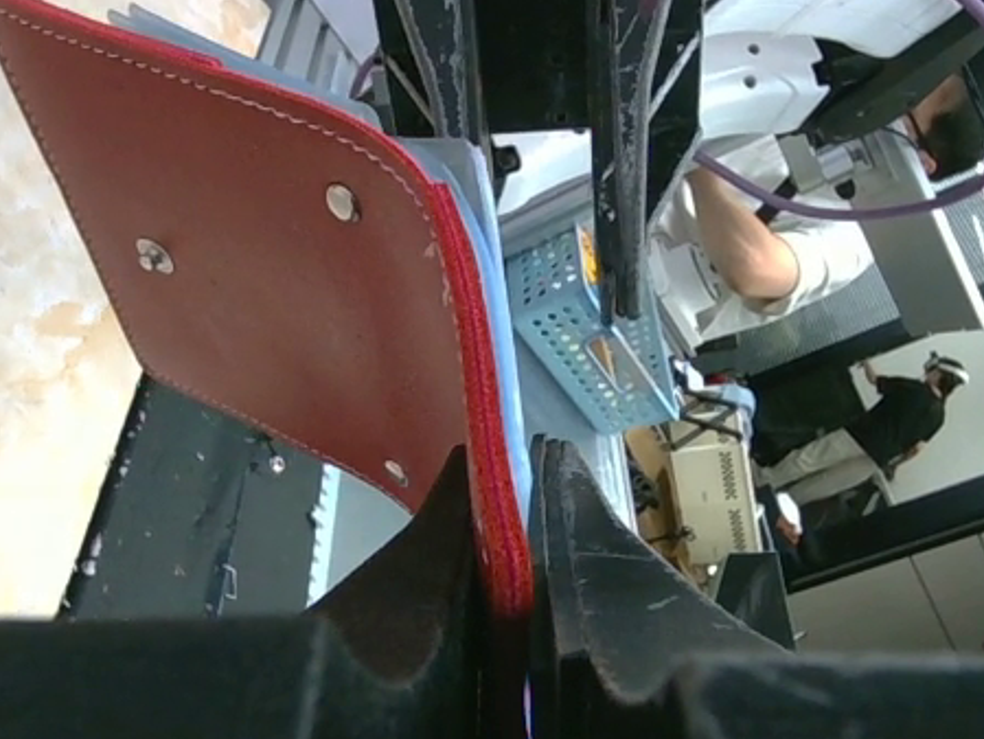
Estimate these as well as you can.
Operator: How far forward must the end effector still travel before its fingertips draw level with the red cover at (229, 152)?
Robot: 1.3 inches.
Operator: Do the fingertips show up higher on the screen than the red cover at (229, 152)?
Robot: No.
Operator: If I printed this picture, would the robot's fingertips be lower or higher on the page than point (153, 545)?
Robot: Higher.
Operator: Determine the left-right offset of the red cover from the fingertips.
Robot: 1.8 inches left.
